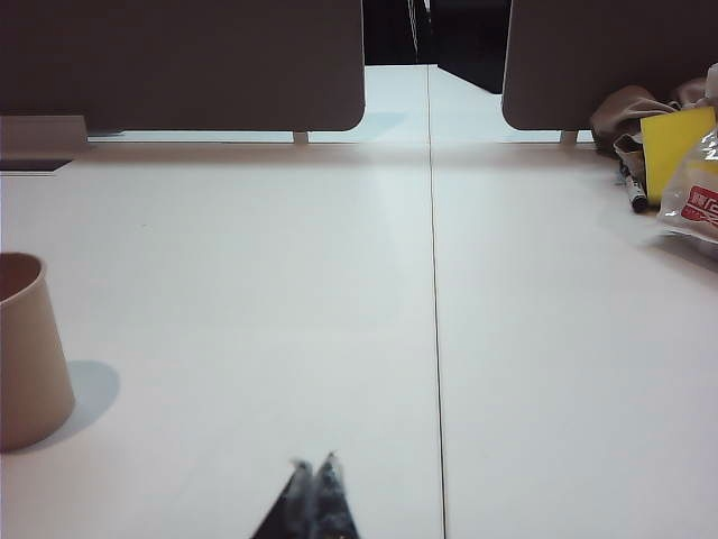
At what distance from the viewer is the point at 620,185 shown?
0.60m

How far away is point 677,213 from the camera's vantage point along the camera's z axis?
45.3 centimetres

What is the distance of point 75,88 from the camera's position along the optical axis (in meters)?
0.76

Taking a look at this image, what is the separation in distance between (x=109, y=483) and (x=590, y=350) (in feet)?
0.98

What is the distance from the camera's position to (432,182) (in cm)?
62.8

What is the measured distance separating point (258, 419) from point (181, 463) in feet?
0.15

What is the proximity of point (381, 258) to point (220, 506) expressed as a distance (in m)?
0.26

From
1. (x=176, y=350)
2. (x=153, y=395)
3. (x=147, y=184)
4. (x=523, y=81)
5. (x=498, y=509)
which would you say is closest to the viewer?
(x=498, y=509)

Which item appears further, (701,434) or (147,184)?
(147,184)

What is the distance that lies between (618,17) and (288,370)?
0.61m

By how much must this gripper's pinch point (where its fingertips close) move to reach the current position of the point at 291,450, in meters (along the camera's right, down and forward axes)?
(-0.032, 0.062, 0.182)

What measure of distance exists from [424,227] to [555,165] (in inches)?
10.20

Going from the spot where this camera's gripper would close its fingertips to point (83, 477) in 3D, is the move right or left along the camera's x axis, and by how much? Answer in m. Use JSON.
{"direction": "left", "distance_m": 0.138}

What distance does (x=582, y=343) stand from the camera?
1.155ft

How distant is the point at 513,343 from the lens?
35.4 cm

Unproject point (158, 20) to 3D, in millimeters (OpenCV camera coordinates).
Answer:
(-281, -336, 698)

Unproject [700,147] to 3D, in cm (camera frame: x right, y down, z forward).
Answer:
(29.9, -10.7, 45.6)

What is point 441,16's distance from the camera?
2728 millimetres

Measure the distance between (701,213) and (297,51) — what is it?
0.53m

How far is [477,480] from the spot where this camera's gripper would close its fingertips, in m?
0.19

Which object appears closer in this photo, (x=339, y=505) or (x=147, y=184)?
(x=339, y=505)

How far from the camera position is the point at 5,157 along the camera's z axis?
2.515 feet

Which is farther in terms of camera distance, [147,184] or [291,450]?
[147,184]

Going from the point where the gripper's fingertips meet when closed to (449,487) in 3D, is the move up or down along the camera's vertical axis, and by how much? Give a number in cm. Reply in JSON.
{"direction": "down", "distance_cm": 7.3}

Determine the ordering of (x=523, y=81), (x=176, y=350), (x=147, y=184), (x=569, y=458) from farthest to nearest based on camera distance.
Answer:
(x=523, y=81)
(x=147, y=184)
(x=176, y=350)
(x=569, y=458)

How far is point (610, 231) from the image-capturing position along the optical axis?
0.50m

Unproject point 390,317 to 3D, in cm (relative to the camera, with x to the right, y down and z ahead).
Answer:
(1.9, 3.7, 38.3)
